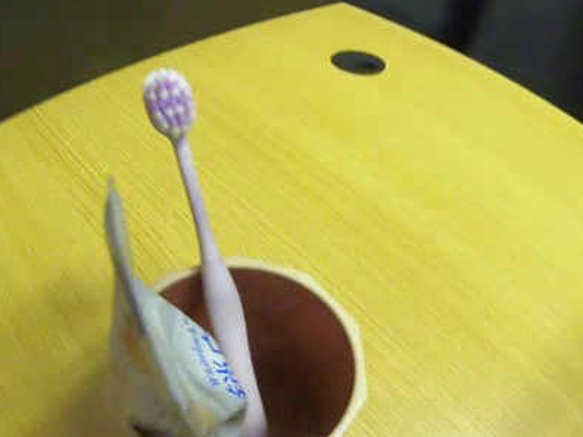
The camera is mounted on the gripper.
What is the distance between the camera and point x=548, y=133 in centimetres? Return JSON.
=> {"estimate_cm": 36.3}
Which is the more faraway one, point x=571, y=94 or point x=65, y=52? Return JSON.
=> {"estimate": "point x=571, y=94"}
Camera-to-point x=314, y=139 range in centimetres? Return JSON.
=> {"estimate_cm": 31.7}
What's the camera's distance to point x=455, y=165 in centimetres? Return JSON.
=> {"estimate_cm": 31.6}
From the camera, how far is point x=99, y=155 in centimetres? Return JSON.
=> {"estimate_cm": 29.4}
What's the range from the camera to point x=64, y=144 in centimetres? Return JSON.
=> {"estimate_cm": 29.9}
